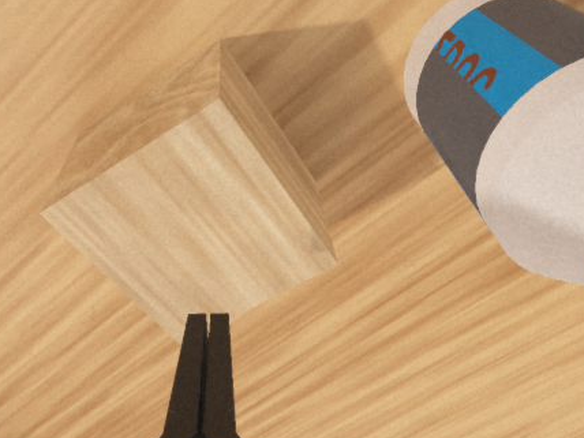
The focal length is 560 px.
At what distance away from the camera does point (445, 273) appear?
0.756 ft

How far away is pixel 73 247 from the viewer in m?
0.205

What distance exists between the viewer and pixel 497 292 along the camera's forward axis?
0.786 ft

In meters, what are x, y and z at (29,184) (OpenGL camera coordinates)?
(-0.091, 0.012, -0.189)

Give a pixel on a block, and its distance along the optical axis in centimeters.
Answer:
(193, 197), 14.3 centimeters

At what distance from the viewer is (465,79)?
0.459 ft

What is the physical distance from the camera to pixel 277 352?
0.247 metres

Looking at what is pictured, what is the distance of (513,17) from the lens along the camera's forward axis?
0.143m

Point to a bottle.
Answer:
[572, 149]

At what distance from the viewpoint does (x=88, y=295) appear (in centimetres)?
21.9

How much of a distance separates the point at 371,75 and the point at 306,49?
0.023 metres

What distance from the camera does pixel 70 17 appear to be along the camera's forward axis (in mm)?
161

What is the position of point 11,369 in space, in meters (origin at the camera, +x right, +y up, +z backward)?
(-0.123, -0.066, -0.237)
